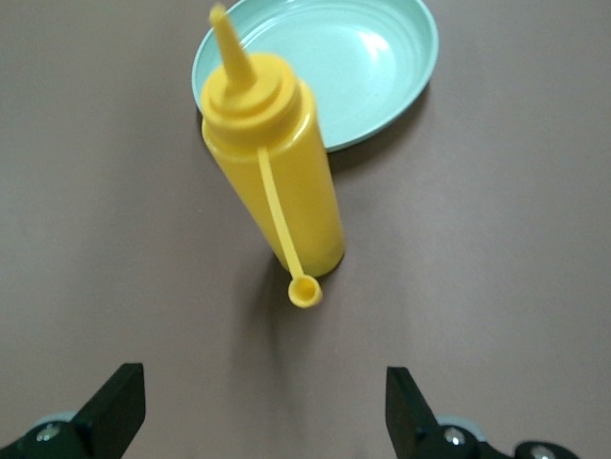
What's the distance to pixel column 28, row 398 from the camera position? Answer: ~10.8 in.
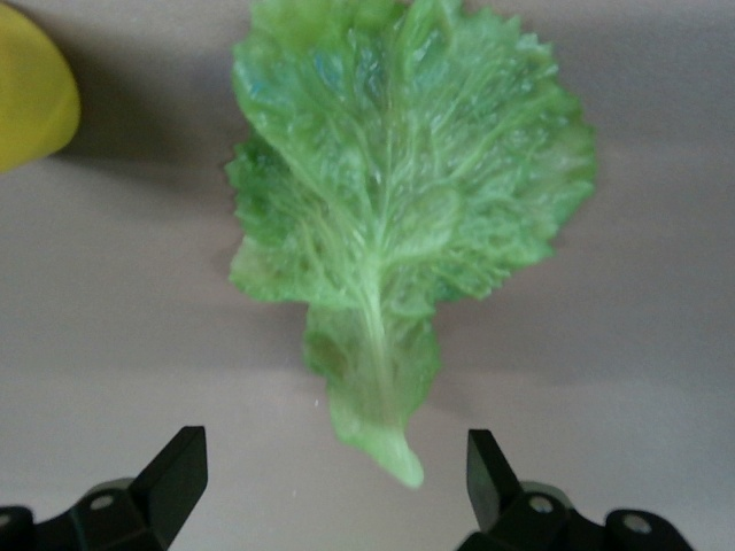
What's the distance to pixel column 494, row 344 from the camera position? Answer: ~7.6 in.
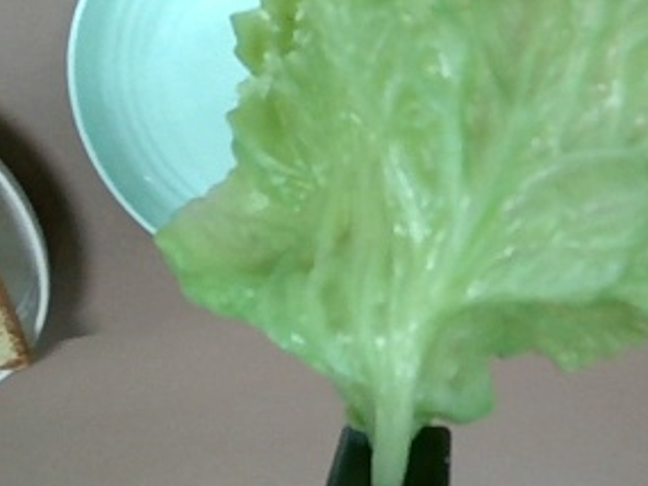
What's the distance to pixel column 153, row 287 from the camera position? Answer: ~20.7 in.
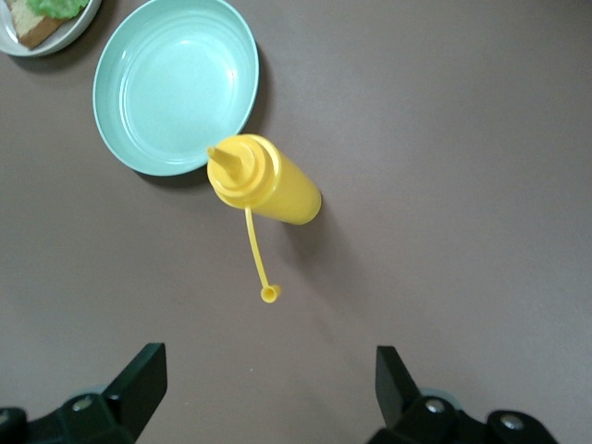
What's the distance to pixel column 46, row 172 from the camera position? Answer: ~17.4 in.
